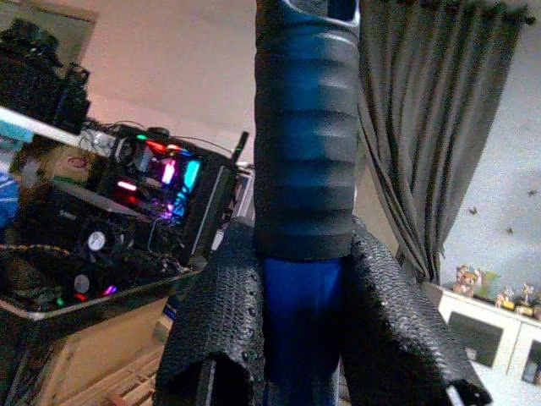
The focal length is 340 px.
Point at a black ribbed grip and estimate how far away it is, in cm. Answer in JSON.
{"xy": [307, 58], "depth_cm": 6.4}
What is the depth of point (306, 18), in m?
0.06
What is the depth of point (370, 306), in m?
0.06
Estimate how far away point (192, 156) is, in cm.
122.7
